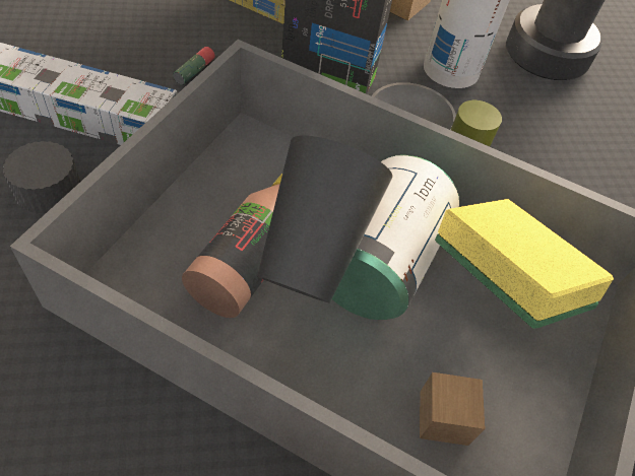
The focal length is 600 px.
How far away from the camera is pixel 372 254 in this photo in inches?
15.37

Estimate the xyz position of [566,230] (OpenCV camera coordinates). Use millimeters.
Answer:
(198, -6, 477)

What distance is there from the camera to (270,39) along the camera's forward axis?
2.113 ft

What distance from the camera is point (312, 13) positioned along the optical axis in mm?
551

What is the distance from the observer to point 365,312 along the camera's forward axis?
0.43 meters

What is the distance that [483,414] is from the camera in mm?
375

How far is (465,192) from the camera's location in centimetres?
50.0

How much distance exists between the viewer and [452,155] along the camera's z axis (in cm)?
48.0

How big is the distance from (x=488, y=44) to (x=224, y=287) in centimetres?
37.5

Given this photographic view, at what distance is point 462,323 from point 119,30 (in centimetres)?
45.8

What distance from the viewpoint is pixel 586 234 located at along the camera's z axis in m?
0.47

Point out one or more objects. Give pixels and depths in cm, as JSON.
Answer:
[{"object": "bottle", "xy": [233, 257], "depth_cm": 40.9}, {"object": "cube", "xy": [451, 409], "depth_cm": 37.5}, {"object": "battery", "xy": [193, 65], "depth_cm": 58.5}, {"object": "cup", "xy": [320, 214], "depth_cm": 34.9}]

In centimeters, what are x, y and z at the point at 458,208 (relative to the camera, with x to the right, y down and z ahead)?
(9.8, -2.0, 41.6)
